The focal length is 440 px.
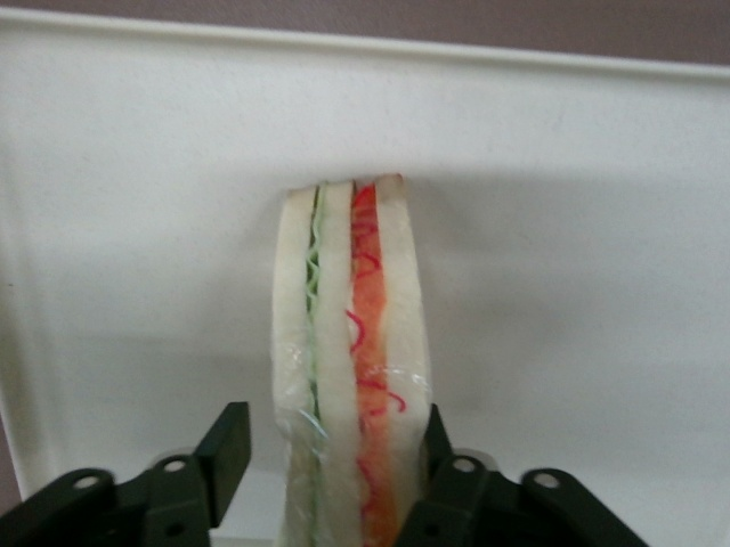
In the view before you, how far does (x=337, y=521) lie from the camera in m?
0.123

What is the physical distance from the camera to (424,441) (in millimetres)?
128

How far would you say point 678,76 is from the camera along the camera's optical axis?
0.535 feet

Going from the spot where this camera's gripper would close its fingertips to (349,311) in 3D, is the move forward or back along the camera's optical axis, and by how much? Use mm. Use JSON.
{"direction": "back", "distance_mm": 19}

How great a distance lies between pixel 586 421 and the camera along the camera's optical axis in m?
0.213

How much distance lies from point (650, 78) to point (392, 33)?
0.319 feet

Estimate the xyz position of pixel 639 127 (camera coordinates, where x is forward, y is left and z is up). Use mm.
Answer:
(169, -104, 59)

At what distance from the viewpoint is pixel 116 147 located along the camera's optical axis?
0.568ft

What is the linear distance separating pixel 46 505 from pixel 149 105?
137 mm

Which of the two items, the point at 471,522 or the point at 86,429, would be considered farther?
the point at 86,429

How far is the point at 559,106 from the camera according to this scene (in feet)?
0.547

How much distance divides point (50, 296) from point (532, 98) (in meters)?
0.218

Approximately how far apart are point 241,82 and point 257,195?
1.66 inches

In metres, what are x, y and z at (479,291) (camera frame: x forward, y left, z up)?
(0.192, -0.048, -0.005)

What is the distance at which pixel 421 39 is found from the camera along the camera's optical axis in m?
0.160

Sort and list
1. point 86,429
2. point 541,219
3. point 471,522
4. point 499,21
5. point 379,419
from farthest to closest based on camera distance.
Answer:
point 86,429 → point 541,219 → point 499,21 → point 379,419 → point 471,522

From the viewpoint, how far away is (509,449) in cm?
21.9

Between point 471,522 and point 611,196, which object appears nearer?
point 471,522

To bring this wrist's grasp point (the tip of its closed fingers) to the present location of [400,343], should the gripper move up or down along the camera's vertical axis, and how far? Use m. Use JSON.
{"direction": "up", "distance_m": 0.032}

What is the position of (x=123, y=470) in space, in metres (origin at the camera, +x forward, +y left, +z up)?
(0.225, 0.125, -0.098)

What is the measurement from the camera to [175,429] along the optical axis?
0.217 meters

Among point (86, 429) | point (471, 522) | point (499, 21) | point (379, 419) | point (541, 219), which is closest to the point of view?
point (471, 522)

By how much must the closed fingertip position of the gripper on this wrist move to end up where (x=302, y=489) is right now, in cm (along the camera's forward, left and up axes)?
(-3.6, 0.7, -0.8)

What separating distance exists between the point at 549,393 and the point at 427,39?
0.534ft

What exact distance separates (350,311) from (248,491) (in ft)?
0.471

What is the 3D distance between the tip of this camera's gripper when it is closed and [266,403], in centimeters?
6.1

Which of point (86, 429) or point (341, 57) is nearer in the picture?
point (341, 57)
